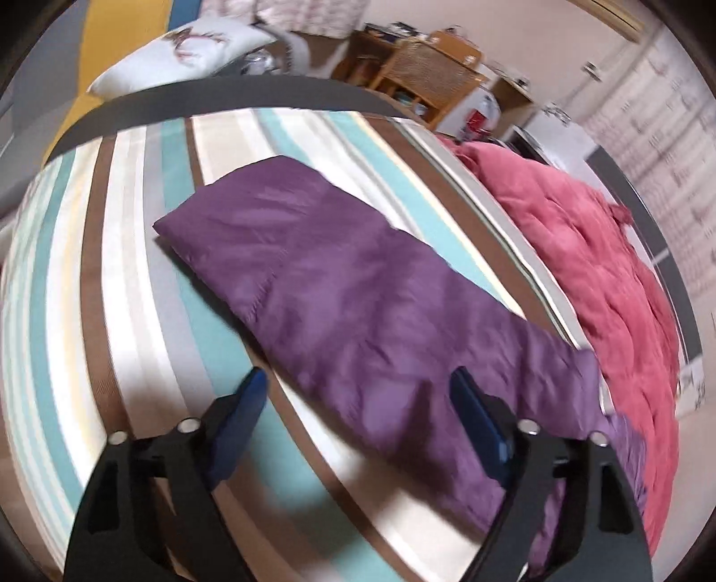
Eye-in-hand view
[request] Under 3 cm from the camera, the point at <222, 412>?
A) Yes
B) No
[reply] B) No
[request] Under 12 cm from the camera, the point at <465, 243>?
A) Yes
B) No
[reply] B) No
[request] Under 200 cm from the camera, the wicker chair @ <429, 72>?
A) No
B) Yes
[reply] B) Yes
